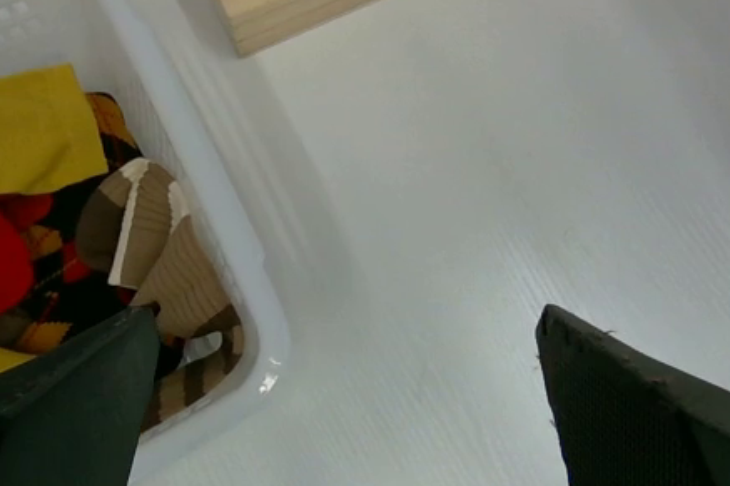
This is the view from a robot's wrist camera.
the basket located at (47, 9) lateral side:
left
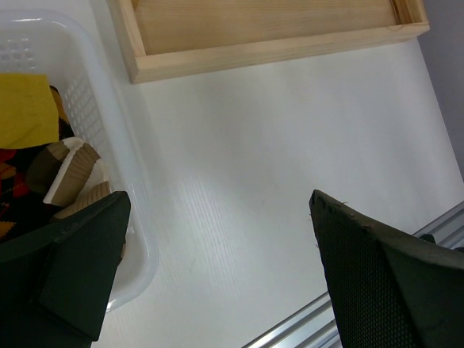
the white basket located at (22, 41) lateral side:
left
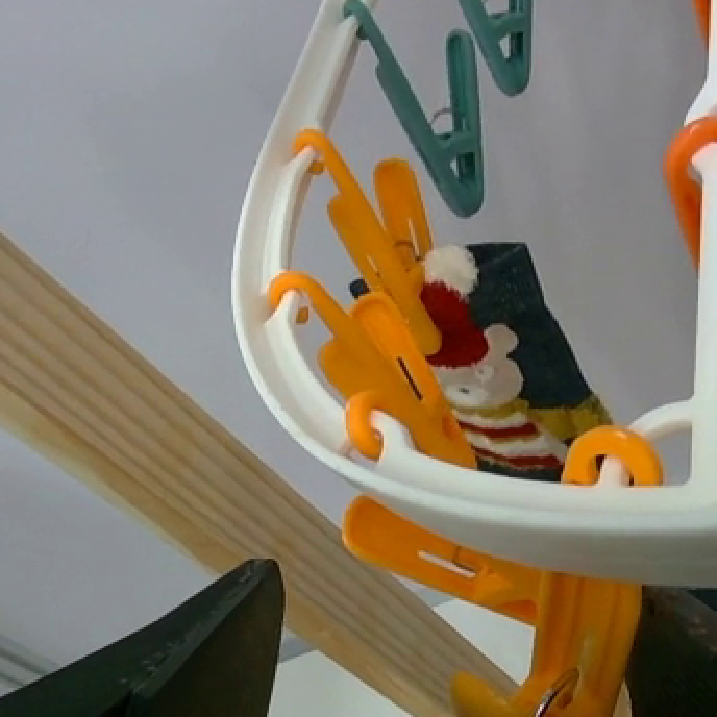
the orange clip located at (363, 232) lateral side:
left
